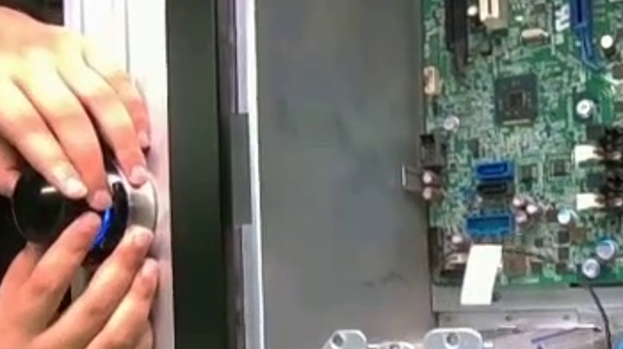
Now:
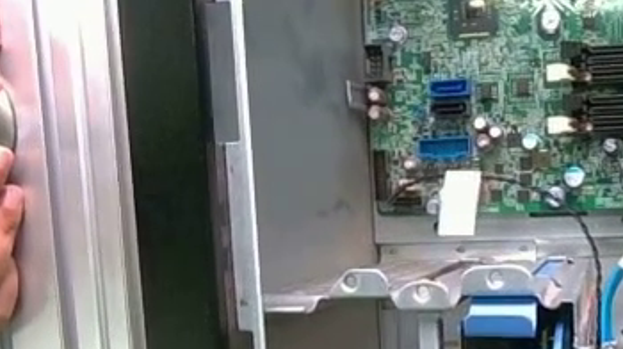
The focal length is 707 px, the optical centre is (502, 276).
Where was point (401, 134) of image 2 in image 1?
[453, 212]
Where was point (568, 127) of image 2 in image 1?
[595, 203]
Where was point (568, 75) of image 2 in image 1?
[595, 155]
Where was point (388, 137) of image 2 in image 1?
[442, 215]
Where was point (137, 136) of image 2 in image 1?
[177, 221]
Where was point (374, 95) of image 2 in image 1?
[428, 178]
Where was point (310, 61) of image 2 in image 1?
[362, 152]
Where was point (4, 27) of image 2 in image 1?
[153, 132]
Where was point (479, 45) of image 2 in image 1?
[521, 130]
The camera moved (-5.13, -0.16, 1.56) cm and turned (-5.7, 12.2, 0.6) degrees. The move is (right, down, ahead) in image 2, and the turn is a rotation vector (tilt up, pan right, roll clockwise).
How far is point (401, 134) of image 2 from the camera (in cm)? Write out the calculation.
In image 1: (453, 212)
Lens distortion: small
With the camera's turn undone = (453, 212) rotated by (5.7, -12.2, -0.6) degrees = (294, 137)
Shift in x = 294 - 401 = -107 px
Pixels from centre = 294 - 502 = -208 px
Depth = (focal length × move right - pixels from centre × move ahead) / shift = (707 × (-5.13) - (-208) × 1.56) / (-107) = (-3626.91 - (-324.48)) / (-107) = -3302.43 / (-107) = 30.9 cm
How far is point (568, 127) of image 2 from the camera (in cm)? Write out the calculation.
In image 1: (595, 203)
Lens distortion: small
With the camera's turn undone = (595, 203) rotated by (5.7, -12.2, -0.6) degrees = (443, 131)
Shift in x = 443 - 568 = -125 px
Pixels from centre = 443 - 502 = -59 px
Depth = (focal length × move right - pixels from centre × move ahead) / shift = (707 × (-5.13) - (-59) × 1.56) / (-125) = (-3626.91 - (-92.04)) / (-125) = -3534.87 / (-125) = 28.3 cm
